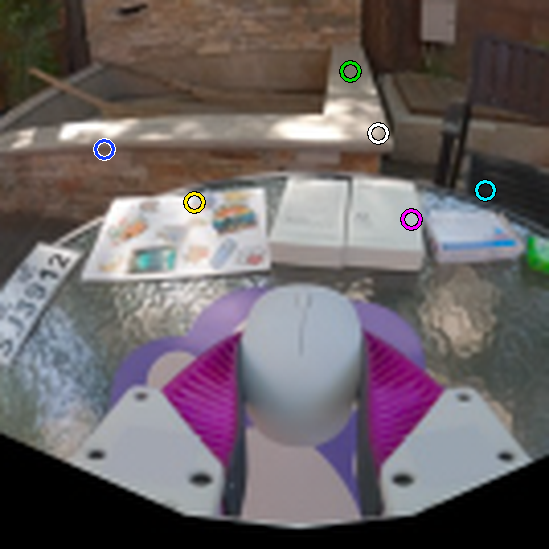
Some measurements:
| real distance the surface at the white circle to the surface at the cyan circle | 42.6 centimeters |
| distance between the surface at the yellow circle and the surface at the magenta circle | 26.8 centimeters |
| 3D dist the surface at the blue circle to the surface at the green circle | 139.7 centimeters |
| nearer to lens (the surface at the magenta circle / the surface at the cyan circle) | the surface at the magenta circle |
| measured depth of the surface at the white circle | 113.8 centimeters |
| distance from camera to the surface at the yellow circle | 44.9 centimeters |
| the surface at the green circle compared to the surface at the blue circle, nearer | the surface at the blue circle |
